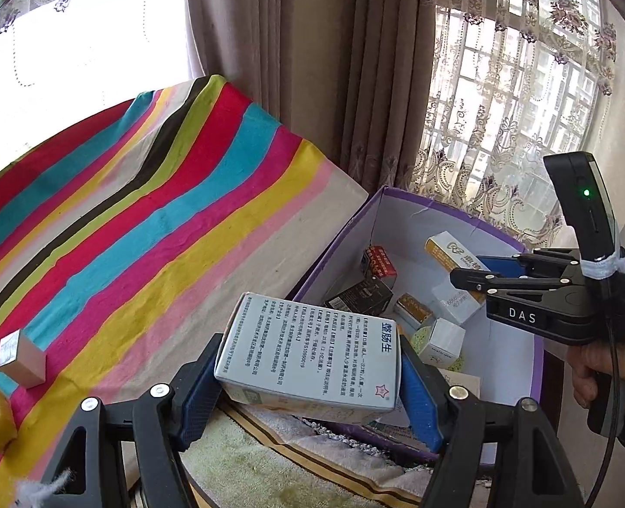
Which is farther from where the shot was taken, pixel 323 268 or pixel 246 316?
pixel 323 268

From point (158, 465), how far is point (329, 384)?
61 millimetres

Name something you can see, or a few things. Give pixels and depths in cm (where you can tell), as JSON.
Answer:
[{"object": "small silver box", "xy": [21, 359]}, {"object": "purple-rimmed cardboard box", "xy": [348, 227], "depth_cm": 30.1}, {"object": "striped cloth", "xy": [140, 210], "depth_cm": 32.3}, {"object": "white medicine box", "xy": [313, 353], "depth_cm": 9.1}]

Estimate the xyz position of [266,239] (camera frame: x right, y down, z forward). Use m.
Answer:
(-0.049, -0.016, 0.281)

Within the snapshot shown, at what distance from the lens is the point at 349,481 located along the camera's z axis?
0.340 feet

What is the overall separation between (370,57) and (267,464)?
1002mm

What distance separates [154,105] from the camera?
452 mm

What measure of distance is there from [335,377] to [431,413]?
0.036 m

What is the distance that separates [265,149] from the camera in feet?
1.266

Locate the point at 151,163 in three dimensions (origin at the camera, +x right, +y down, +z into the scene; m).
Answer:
(-0.290, -0.167, 0.398)

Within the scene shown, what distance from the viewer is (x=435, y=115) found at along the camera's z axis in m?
0.860

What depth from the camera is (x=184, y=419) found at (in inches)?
2.36

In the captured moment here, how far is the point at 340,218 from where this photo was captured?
314mm

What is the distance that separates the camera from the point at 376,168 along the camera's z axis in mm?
958

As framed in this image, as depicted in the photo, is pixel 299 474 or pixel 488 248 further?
pixel 488 248

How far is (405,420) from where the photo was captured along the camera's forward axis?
6.88 inches

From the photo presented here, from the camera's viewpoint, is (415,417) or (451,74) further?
(451,74)

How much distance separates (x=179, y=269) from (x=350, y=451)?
0.722 ft
